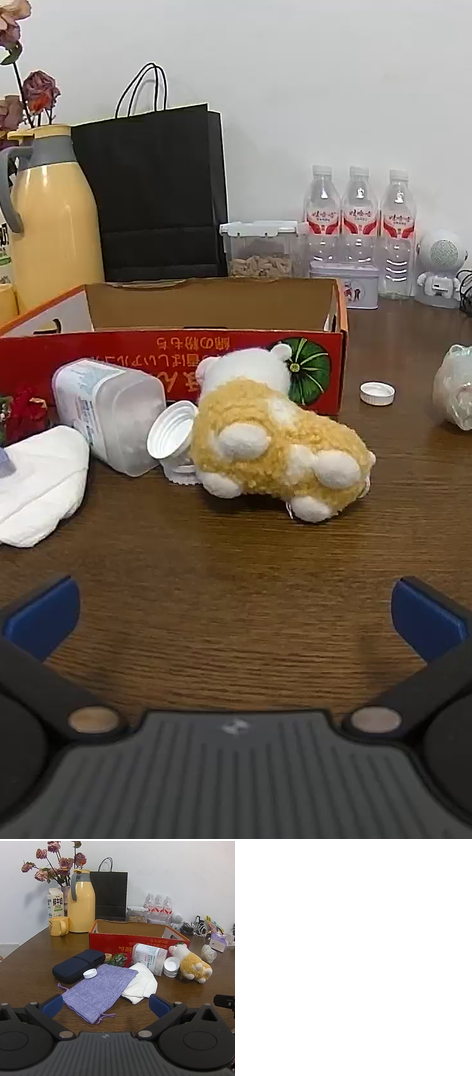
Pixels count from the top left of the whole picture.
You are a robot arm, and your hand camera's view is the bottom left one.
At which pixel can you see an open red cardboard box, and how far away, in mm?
(118, 942), 388 mm

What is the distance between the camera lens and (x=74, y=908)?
1.859ft

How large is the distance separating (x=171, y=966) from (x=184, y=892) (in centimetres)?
74.9

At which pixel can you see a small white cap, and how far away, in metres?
(90, 973), 0.276 metres

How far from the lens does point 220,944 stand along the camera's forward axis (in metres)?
0.561

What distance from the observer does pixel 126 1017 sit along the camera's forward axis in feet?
0.691

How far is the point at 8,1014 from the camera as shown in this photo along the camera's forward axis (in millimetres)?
61

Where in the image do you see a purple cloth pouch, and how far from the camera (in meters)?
(100, 989), 0.248 meters

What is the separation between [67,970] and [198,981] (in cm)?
32.3

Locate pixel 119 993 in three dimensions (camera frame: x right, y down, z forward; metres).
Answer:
(0.004, 0.062, 0.236)

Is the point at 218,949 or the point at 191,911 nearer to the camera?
the point at 218,949

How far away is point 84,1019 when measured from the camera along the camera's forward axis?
195 millimetres

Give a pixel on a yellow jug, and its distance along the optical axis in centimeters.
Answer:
(80, 906), 56.7 centimeters

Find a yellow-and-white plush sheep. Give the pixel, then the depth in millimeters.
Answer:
(190,962), 282 millimeters

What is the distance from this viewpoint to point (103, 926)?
587 mm

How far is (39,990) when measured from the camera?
0.243m

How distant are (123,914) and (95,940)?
410 millimetres

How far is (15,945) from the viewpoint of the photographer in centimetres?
86.3

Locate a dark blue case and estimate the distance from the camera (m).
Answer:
[78,965], 0.291 m

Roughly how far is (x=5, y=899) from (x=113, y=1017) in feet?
3.692

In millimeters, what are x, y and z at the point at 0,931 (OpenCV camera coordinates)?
(-968, -235, 801)

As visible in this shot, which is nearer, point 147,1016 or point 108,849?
point 147,1016

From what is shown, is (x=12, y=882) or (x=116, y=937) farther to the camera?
(x=12, y=882)
